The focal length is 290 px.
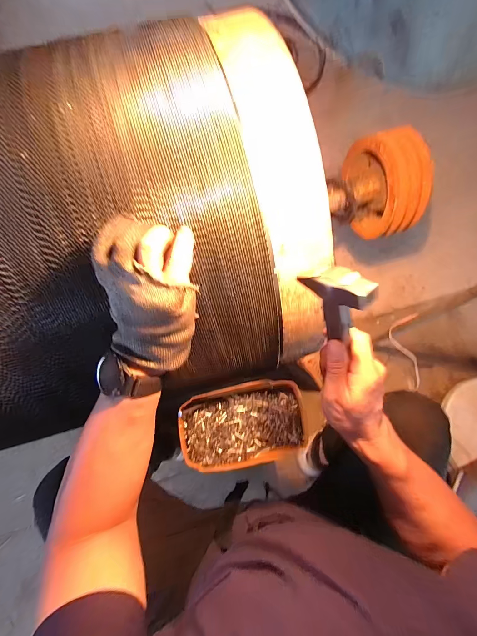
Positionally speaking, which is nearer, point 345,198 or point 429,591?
point 429,591

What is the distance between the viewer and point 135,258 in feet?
0.833

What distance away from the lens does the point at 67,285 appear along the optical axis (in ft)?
1.055

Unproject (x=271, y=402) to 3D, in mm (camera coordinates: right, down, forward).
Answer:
(59, 149, 506)

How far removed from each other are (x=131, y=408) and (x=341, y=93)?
67.28 inches

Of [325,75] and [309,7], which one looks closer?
[309,7]

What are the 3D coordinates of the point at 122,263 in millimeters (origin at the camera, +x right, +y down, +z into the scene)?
(-102, -48, 253)

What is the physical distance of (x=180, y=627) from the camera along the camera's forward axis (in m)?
0.267

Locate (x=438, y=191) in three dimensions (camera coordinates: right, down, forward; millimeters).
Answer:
(982, -619, 1411)

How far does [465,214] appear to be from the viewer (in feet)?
4.444

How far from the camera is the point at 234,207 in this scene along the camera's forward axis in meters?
0.324

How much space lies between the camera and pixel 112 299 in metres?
0.278

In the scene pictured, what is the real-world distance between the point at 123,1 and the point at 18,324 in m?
2.178

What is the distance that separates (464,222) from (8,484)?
209.7 cm

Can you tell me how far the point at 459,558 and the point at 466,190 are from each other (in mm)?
1534

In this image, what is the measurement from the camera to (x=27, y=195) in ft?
0.978

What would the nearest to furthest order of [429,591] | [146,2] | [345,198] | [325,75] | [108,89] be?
[429,591] < [108,89] < [345,198] < [325,75] < [146,2]

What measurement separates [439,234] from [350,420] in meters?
1.602

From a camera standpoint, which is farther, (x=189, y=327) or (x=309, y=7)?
(x=189, y=327)

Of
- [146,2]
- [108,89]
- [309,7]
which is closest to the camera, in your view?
[309,7]

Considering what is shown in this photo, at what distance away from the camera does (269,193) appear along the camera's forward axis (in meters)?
0.325

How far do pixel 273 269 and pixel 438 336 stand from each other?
2.737ft

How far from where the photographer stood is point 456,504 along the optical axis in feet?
1.134
